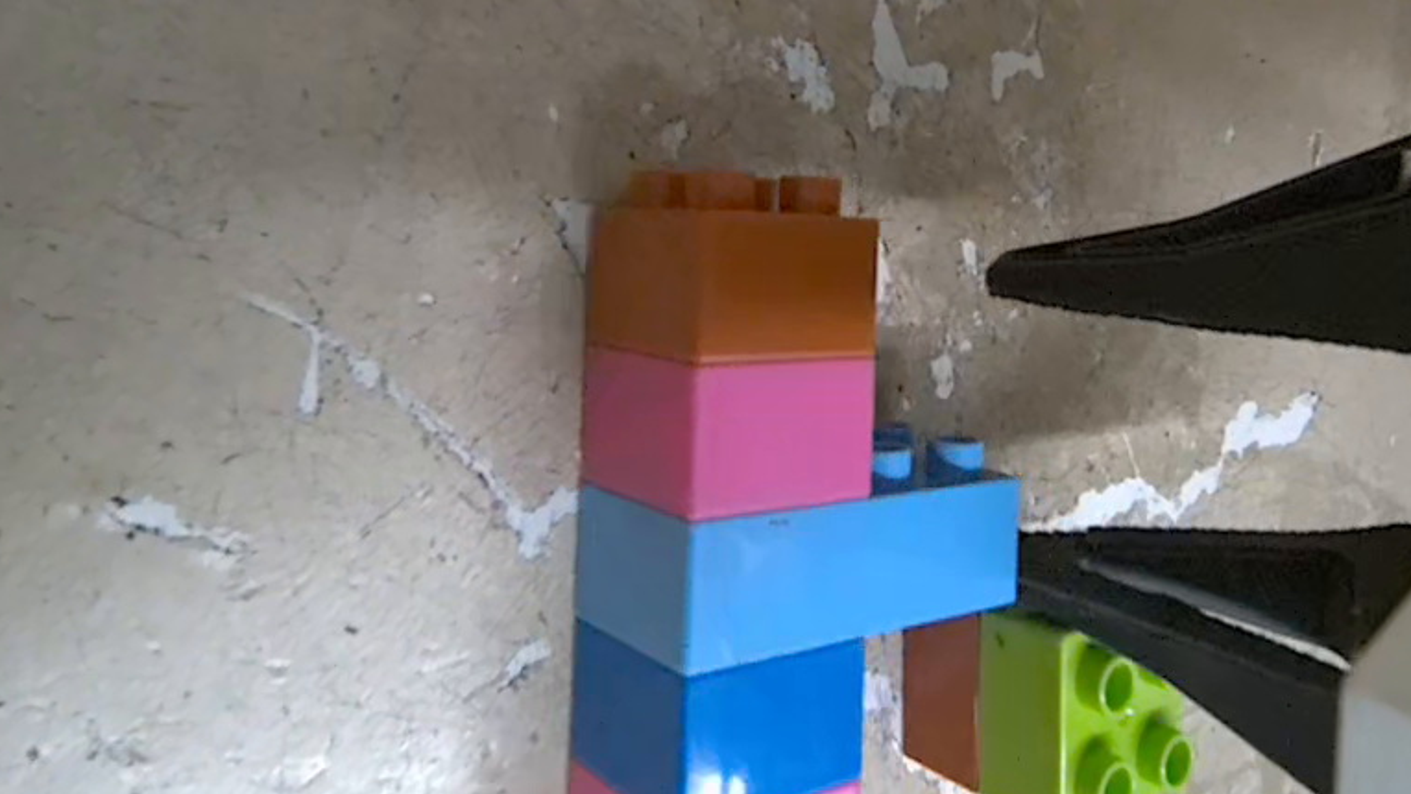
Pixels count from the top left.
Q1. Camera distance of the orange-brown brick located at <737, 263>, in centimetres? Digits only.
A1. 16.9

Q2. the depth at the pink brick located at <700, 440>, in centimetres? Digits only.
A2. 16.6

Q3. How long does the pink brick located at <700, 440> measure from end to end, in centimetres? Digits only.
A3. 4.2

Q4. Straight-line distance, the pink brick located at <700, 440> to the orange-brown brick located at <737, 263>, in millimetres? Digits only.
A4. 23

